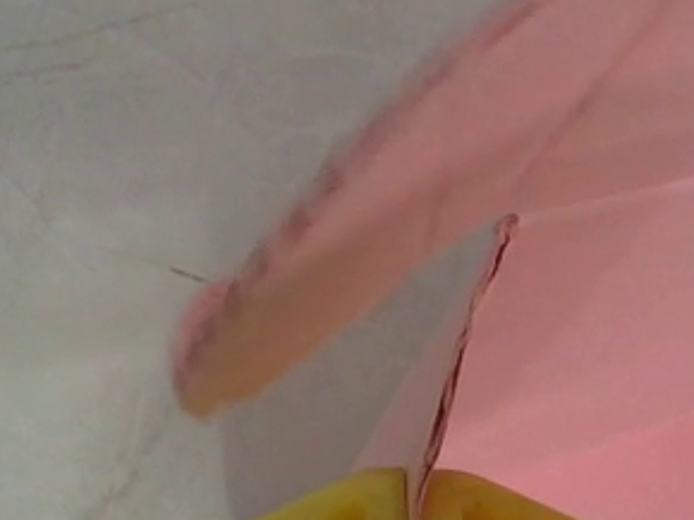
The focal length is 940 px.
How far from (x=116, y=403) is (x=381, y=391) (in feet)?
0.189

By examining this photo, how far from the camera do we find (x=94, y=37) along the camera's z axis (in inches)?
8.09

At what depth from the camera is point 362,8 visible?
22.5 cm

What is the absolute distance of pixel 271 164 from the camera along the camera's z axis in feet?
0.703

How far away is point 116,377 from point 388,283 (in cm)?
6.3

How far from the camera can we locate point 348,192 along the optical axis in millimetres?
219

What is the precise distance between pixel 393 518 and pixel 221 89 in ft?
0.485

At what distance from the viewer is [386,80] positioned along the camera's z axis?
8.85 inches

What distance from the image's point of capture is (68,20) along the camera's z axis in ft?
0.669

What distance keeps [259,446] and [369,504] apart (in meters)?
0.126

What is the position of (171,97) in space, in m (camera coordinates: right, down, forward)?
(-0.039, -0.036, 0.209)

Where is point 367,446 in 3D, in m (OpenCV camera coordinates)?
(0.005, 0.041, 0.214)

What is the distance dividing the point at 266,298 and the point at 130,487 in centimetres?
4.8

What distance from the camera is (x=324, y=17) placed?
22.2 cm

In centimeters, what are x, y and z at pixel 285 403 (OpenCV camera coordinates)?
(-1.3, 3.1, 21.0)

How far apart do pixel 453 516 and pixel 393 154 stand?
0.487 ft

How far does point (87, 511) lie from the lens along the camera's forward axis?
197 millimetres

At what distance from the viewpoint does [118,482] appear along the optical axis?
199 millimetres
